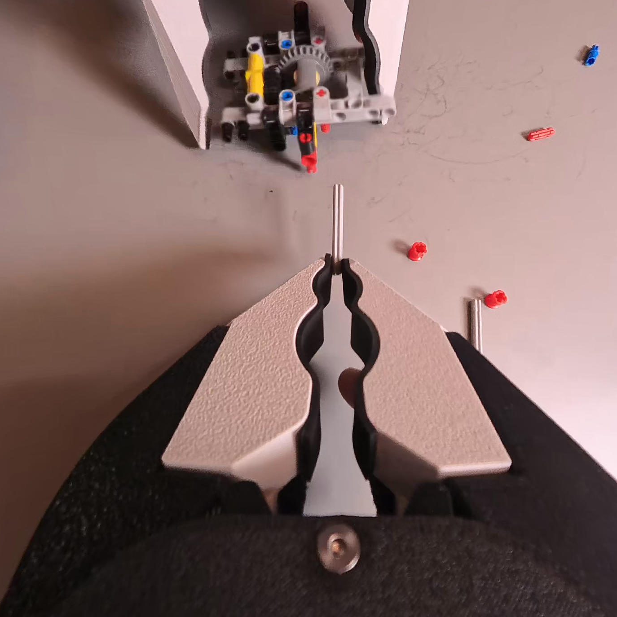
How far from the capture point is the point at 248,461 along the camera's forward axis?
0.066m

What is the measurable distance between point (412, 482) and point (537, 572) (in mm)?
25

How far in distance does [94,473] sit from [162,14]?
0.157 m

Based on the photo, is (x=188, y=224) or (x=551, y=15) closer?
(x=188, y=224)

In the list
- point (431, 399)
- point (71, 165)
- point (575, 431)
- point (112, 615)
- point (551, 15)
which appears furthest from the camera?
point (551, 15)

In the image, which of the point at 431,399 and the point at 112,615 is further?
the point at 431,399

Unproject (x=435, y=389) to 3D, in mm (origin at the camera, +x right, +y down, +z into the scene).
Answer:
(28, 17, 77)

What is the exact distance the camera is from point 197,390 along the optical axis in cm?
8.1

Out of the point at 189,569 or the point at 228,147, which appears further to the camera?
the point at 228,147

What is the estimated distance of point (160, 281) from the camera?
0.175 metres

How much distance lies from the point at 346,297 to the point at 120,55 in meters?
0.193

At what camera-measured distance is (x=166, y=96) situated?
19.7 centimetres

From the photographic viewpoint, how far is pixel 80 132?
19.2 cm

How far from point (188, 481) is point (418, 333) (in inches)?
2.38

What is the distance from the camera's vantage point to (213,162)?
189mm

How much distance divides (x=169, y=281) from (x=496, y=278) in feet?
0.524

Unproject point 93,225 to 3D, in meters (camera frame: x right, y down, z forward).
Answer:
(-0.100, -0.040, 0.181)

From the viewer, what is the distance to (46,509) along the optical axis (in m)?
0.153

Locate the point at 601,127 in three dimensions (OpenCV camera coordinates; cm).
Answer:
(17.7, -10.9, 19.7)

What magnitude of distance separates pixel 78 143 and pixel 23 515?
167mm

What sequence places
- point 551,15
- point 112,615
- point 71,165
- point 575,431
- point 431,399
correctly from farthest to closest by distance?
point 551,15 → point 71,165 → point 575,431 → point 431,399 → point 112,615

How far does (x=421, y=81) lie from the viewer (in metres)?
0.203

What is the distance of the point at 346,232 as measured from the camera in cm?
18.1
